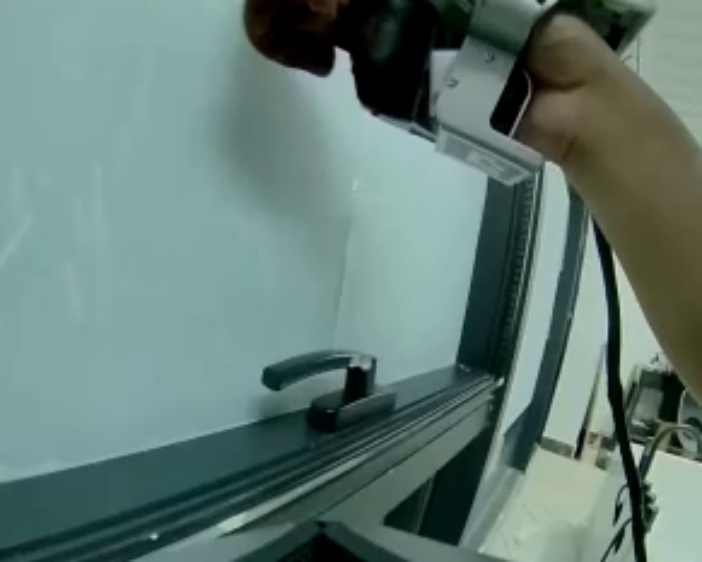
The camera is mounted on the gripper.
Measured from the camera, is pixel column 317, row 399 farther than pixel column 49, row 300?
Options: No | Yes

Yes

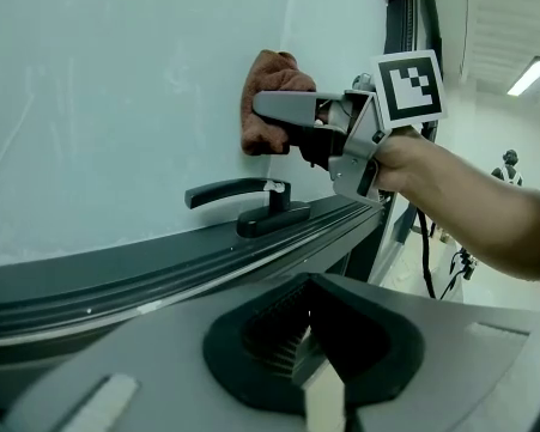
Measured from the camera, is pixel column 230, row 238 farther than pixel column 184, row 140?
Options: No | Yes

Yes

